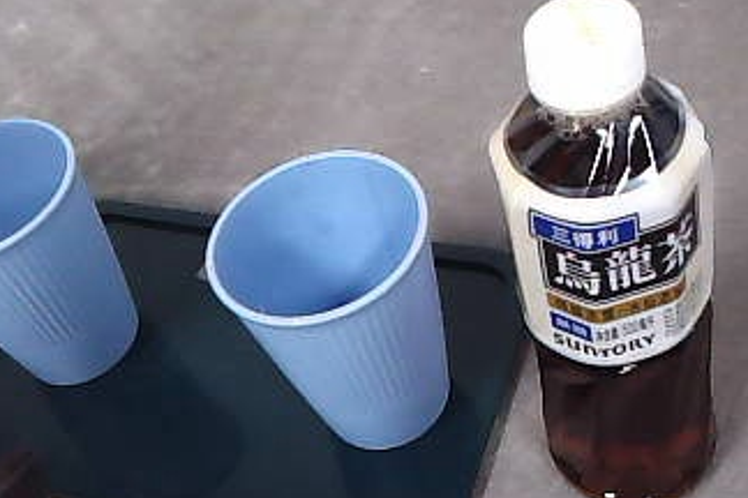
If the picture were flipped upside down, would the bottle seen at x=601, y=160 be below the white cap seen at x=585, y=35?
No.
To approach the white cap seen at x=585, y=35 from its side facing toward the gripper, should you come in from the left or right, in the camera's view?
Left.
